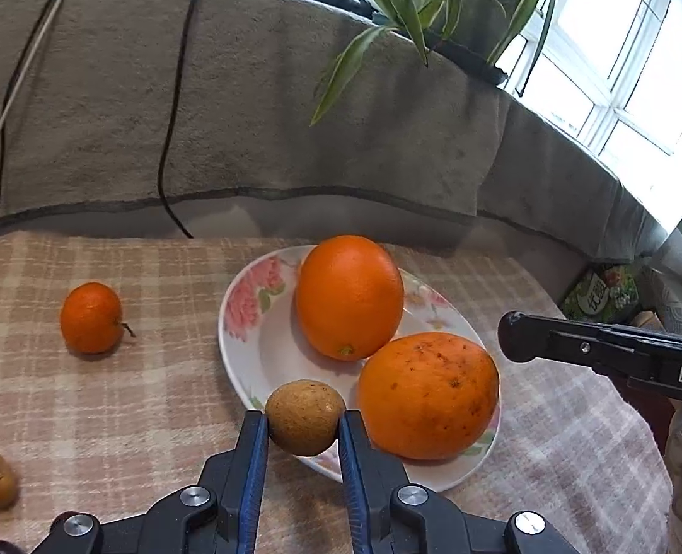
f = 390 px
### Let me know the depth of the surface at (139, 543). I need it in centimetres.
Roughly 5.3 centimetres.

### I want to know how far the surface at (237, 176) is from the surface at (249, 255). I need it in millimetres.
Roughly 66 millimetres.

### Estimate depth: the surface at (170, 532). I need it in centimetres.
Roughly 5.8 centimetres.

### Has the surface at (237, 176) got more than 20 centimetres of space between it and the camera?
Yep.

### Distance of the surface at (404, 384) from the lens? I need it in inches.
Roughly 6.6 inches.

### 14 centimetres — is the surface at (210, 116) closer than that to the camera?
Nope.

